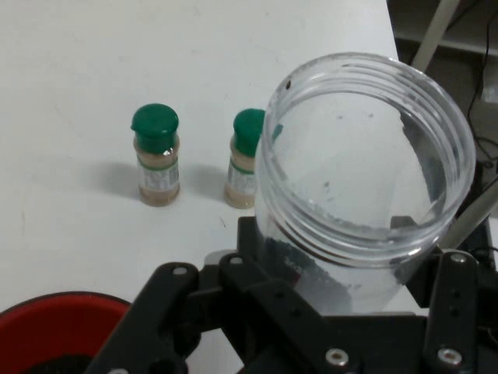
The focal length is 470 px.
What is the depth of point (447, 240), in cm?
104.2
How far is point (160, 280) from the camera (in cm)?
13.4
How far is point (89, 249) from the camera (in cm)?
40.7
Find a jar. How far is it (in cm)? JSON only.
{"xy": [154, 124], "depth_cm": 36.7}
